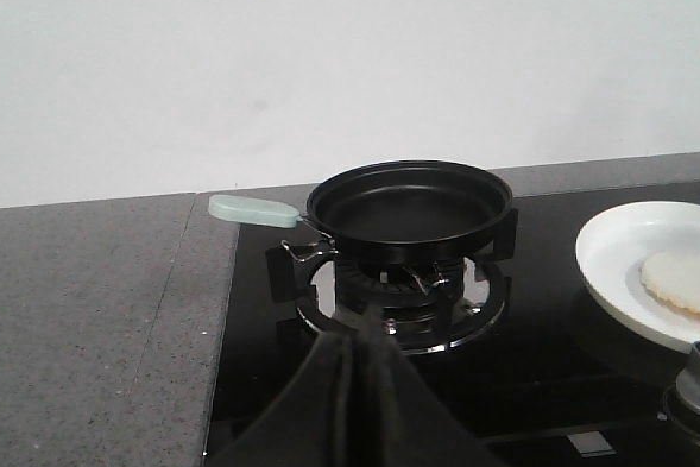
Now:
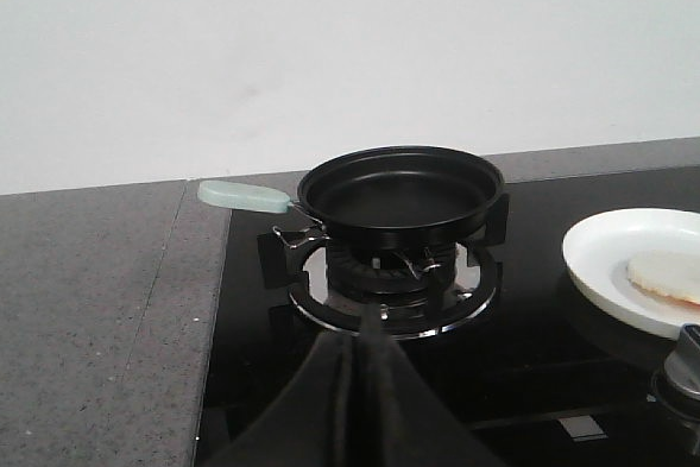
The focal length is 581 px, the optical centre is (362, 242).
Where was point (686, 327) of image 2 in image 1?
[697, 344]
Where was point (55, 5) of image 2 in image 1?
[68, 21]
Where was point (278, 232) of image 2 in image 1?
[287, 246]
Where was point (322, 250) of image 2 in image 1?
[330, 264]
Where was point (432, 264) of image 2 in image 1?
[440, 279]
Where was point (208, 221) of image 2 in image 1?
[217, 235]
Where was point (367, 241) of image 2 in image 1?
[376, 256]
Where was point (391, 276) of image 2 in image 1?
[399, 290]
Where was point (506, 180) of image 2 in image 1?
[515, 194]
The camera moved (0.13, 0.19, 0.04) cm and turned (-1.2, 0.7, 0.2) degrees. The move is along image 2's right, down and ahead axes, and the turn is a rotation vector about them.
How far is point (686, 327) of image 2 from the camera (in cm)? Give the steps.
Same point in image 1: (697, 344)
Lens distortion: small
With the camera's turn undone = (697, 344) rotated by (1.2, -0.7, -0.2) degrees = (687, 330)
Disparity in y = 330 - 327 = 3 px, too small to triangulate
Depth ≈ 37.6 cm
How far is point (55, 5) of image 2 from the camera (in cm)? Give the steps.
Same point in image 1: (68, 21)
Lens distortion: small
With the camera's turn undone = (68, 21) rotated by (1.2, -0.7, -0.2) degrees = (56, 7)
Disparity in y = 7 - 5 = 2 px, too small to triangulate
Depth ≈ 61.1 cm
